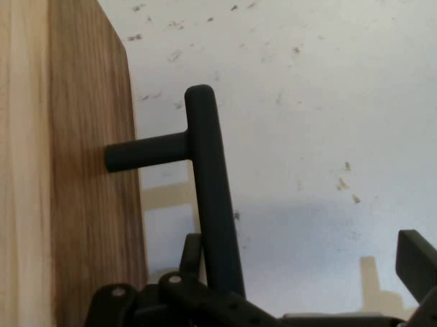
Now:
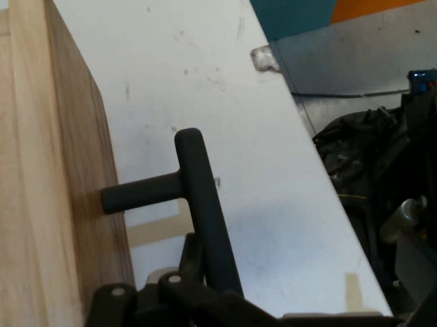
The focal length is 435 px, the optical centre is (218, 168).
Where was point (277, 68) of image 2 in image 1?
out of view
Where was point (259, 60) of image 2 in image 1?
out of view
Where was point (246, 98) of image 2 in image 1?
out of view
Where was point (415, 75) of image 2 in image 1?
out of view
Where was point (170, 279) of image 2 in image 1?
on the gripper
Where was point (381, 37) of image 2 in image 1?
out of view
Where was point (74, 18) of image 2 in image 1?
out of view
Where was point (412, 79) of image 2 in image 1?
out of view
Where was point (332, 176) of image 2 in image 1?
out of view
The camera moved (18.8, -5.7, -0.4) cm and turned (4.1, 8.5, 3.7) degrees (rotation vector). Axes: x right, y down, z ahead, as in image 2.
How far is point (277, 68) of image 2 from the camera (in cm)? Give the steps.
Match in image 1: out of view, so can't triangulate
Estimated depth ≈ 31.4 cm
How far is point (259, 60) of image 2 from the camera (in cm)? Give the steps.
Match in image 1: out of view, so can't triangulate
Estimated depth ≈ 31.6 cm
